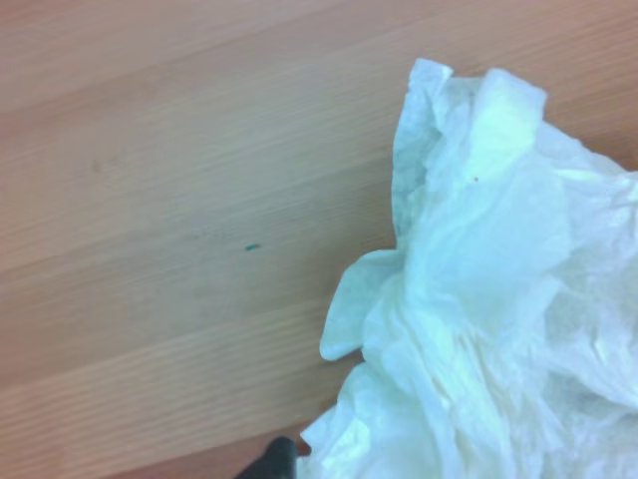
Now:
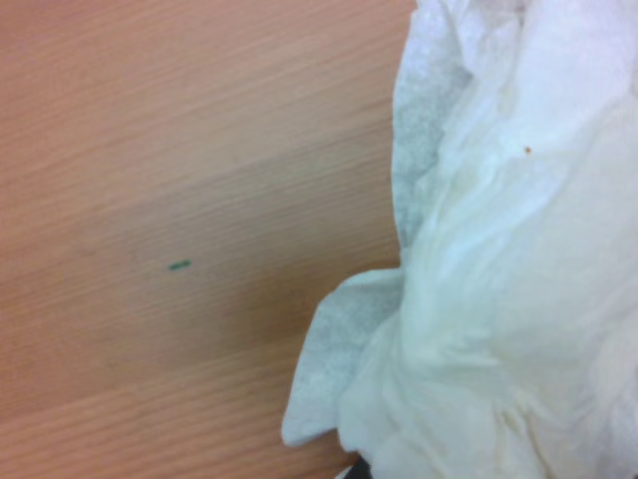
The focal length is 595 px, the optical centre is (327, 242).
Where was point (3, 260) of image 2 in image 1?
[160, 250]
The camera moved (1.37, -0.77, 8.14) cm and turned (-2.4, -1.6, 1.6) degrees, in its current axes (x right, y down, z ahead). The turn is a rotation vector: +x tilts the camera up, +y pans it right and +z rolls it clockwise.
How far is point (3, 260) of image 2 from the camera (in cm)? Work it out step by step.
Match in image 1: (160, 250)
Lens distortion: small
With the camera's turn undone = (160, 250) rotated by (2.4, 1.6, -1.6) degrees = (178, 230)
Parallax in x = 178 - 3 = 175 px
Pixels from centre = 178 - 327 = -149 px
Depth = (focal length × move right - pixels from centre × move ahead) / parallax = (595 × 1.37 - (-149) × 8.14) / 175 = (815.15 - (-1212.86)) / 175 = 2028.01 / 175 = 11.6 cm
